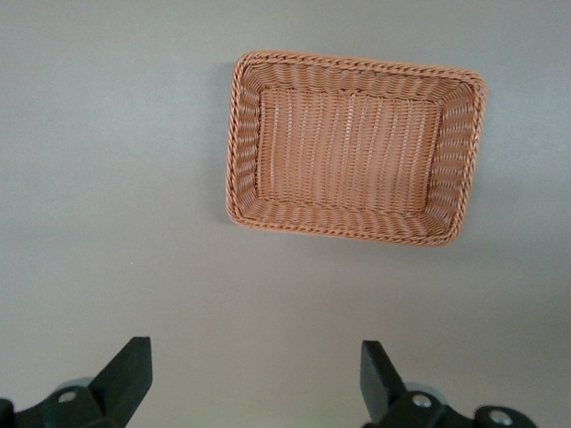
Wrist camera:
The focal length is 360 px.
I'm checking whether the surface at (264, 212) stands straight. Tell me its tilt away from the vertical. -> Around 23 deg
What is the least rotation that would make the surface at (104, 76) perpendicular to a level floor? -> Around 90 deg
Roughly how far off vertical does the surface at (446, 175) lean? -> Around 18 deg
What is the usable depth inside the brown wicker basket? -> Around 2.5 in
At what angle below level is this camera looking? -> Around 79 deg
